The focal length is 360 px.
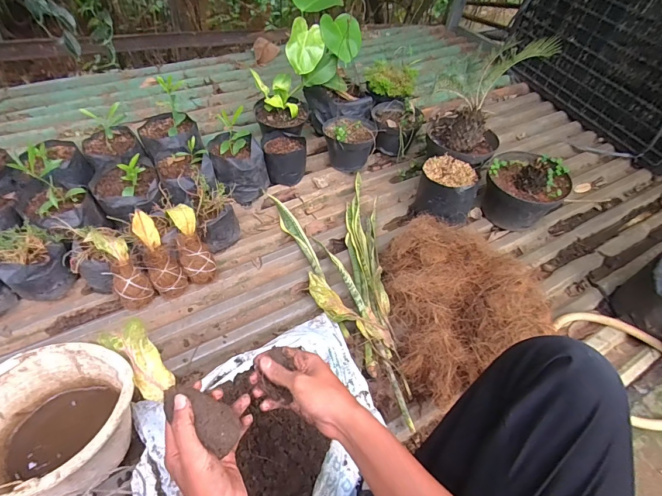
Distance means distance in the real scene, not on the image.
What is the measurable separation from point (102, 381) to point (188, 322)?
0.200 meters

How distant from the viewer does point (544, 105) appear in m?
1.610

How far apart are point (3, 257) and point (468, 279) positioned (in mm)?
1017

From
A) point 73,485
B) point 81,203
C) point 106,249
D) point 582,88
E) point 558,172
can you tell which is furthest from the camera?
point 582,88

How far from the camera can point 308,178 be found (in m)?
1.150

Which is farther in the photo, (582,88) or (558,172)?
(582,88)

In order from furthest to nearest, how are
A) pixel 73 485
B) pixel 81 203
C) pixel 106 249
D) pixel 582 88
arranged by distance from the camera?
1. pixel 582 88
2. pixel 81 203
3. pixel 106 249
4. pixel 73 485

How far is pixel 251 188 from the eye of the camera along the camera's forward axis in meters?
1.043

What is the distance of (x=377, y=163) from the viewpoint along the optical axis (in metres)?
1.232

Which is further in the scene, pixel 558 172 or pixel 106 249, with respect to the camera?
pixel 558 172

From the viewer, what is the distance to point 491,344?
0.687 metres

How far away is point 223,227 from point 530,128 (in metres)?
1.240

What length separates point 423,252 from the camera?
80.7cm

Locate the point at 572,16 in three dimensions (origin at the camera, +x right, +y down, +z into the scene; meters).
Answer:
(0.935, -0.899, 1.390)

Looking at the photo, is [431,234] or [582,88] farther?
[582,88]

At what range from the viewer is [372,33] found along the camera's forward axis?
6.148 feet

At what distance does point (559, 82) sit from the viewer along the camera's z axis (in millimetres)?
1517

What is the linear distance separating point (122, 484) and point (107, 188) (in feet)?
2.162

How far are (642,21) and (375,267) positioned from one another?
48.01 inches

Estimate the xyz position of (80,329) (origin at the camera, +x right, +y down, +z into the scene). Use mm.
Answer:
(-541, 175, 776)

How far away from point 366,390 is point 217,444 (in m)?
0.391

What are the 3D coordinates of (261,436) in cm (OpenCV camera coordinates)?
(-12.3, 33.2, 63.0)

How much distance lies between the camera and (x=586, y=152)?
53.13 inches
